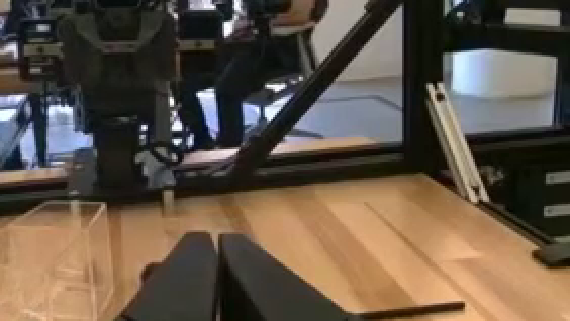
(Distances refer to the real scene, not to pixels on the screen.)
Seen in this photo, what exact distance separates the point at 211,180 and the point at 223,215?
0.076 metres

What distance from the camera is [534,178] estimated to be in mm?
867

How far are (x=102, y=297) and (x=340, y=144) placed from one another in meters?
0.449

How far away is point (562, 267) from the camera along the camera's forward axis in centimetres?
59.2

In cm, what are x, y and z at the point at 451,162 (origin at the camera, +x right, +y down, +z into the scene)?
(18.1, 0.2, 78.0)

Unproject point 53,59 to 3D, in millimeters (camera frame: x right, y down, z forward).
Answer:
(-216, -95, 585)

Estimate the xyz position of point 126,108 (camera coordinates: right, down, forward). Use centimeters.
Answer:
(-18.0, -5.9, 72.2)

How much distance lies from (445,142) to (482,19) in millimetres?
152

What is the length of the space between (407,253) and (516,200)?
30.1 centimetres

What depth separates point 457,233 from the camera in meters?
0.666

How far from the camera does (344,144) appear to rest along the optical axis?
909mm

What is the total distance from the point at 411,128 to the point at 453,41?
0.367ft

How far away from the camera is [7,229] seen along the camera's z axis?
691mm

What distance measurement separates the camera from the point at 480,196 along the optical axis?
74.7 cm

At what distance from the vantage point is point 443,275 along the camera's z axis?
22.92 inches

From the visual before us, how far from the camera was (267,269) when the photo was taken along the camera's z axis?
0.092 meters

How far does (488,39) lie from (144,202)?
0.438 metres

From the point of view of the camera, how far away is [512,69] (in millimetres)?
4111
